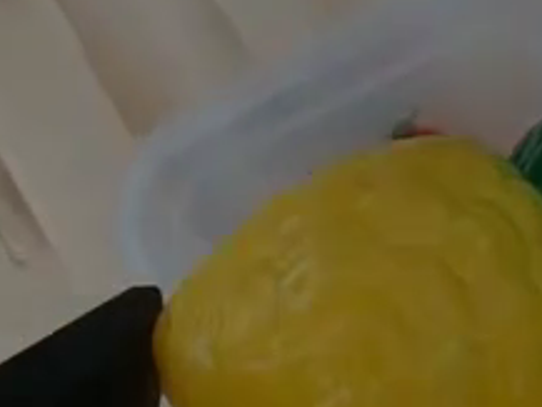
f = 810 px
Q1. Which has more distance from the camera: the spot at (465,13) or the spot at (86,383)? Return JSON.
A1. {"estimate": "spot at (465,13)"}

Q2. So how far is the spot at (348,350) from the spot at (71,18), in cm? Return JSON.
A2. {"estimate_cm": 22.5}

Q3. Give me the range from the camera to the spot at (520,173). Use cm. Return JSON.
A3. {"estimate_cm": 9.3}

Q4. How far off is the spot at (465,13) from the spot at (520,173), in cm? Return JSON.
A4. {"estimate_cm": 17.7}

